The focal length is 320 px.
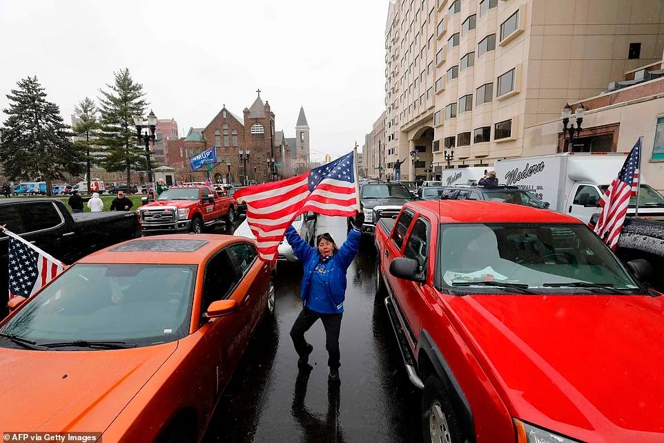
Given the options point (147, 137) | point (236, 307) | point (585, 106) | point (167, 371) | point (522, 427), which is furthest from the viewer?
point (585, 106)

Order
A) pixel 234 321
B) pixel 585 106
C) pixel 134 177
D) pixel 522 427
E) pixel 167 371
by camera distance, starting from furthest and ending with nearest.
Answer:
pixel 134 177 > pixel 585 106 > pixel 234 321 > pixel 167 371 > pixel 522 427

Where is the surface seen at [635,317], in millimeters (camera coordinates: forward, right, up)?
(2213, 2072, -655)

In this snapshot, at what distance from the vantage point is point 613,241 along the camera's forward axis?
5270 millimetres

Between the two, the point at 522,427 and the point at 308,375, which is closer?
the point at 522,427

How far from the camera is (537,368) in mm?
1738

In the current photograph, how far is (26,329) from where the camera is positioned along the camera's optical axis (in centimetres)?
249

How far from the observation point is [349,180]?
3.57 meters

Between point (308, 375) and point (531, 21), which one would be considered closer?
point (308, 375)

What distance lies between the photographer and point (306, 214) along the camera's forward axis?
372 inches

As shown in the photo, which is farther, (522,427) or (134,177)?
(134,177)

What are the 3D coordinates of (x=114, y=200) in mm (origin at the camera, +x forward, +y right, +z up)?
(12031, -8060, 769)

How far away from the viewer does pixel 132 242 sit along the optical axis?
3664 millimetres

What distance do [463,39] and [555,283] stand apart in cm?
3688

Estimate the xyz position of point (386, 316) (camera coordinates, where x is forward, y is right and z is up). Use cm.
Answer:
(531, 90, -156)

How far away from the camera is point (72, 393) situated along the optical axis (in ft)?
6.07

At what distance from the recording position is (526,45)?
23719mm

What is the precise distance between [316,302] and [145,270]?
1652 mm

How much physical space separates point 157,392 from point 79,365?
2.07 ft

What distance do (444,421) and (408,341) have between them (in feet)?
3.58

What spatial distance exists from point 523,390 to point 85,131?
5513cm

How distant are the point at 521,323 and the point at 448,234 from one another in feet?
3.87

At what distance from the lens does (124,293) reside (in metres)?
2.82
